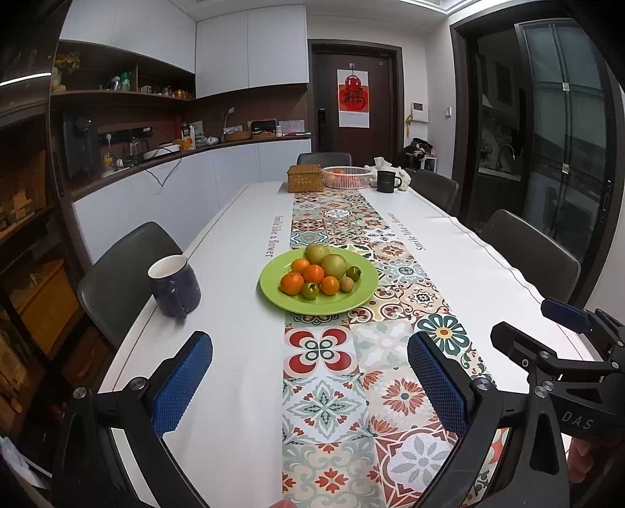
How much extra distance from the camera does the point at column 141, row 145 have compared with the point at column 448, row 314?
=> Around 87.1 cm.
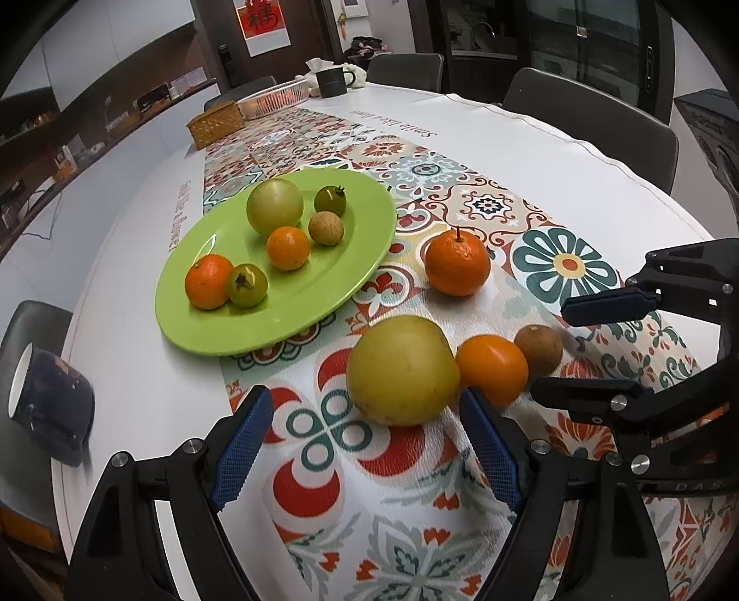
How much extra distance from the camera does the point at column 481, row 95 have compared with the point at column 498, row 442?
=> Around 154.2 cm.
